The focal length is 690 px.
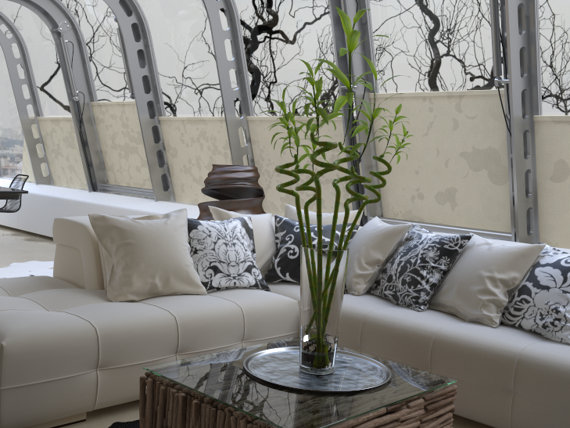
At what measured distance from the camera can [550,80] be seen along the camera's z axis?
4937 millimetres

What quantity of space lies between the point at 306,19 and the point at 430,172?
1.82 meters

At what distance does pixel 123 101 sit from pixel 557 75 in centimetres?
545

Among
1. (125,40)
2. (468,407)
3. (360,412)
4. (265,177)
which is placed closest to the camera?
(360,412)

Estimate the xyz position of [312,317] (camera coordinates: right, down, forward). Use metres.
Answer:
(0.11, 0.42, 2.82)

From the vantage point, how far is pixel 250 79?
7.06 meters

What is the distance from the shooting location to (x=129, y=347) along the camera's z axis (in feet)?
10.9

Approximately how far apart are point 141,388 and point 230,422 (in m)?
0.53

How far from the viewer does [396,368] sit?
2.99m

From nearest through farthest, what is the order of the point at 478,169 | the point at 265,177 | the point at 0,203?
the point at 478,169 < the point at 265,177 < the point at 0,203

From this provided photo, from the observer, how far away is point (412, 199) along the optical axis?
600cm

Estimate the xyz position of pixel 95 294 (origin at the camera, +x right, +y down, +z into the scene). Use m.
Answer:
(-1.05, 0.45, 3.86)

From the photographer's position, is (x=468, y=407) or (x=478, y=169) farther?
(x=478, y=169)

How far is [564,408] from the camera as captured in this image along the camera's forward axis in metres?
3.08

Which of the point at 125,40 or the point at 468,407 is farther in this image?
the point at 125,40

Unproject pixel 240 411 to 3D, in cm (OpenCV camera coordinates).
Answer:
(-16, 69, 243)

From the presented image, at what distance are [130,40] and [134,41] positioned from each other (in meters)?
0.05

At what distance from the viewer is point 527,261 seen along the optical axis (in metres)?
3.75

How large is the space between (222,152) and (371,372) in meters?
4.98

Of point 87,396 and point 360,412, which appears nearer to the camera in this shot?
point 360,412

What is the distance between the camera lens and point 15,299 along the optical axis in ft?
11.9

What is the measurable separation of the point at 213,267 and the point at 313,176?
1436mm

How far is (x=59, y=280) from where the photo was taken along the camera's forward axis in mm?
4209
